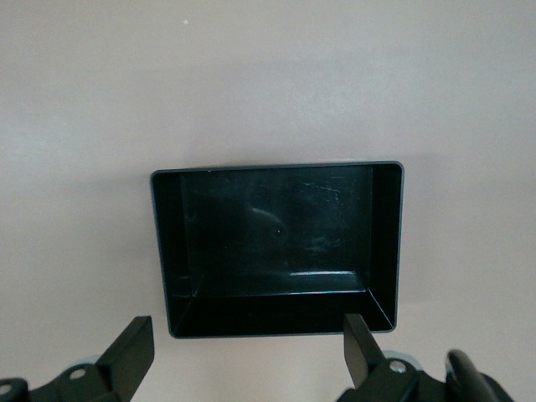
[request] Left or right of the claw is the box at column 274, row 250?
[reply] Right.
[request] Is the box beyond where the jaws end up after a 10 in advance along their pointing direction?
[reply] Yes.
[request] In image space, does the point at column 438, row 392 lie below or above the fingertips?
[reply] Below.
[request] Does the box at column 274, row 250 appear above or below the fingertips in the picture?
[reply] Above.
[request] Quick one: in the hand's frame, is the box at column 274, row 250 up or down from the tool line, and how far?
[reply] Down by 2.5 in.
